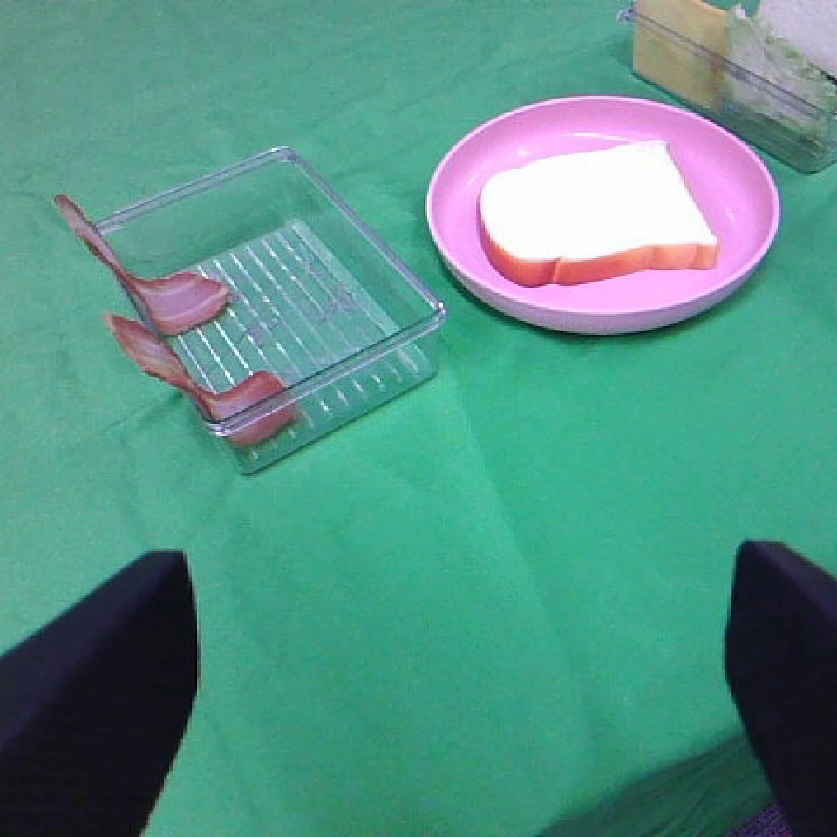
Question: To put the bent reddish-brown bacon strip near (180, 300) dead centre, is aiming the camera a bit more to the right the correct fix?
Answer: no

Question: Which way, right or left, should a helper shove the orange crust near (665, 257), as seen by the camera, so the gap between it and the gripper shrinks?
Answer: left

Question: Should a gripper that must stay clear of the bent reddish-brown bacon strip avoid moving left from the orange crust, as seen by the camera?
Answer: yes

